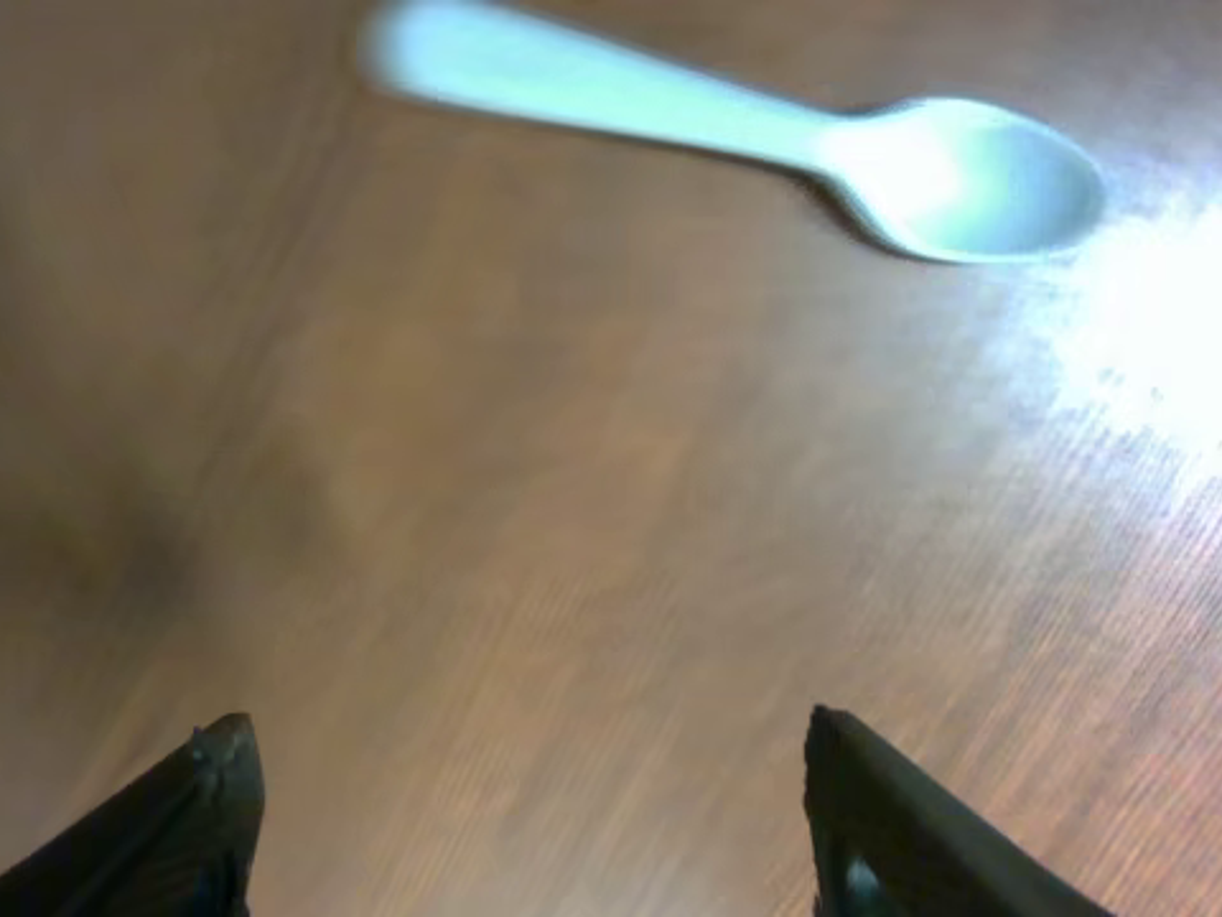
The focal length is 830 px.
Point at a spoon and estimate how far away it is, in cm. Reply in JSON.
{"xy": [968, 187], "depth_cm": 18.5}
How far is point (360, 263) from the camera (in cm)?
20.5
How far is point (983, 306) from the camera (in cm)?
19.9
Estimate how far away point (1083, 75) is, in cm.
18.7
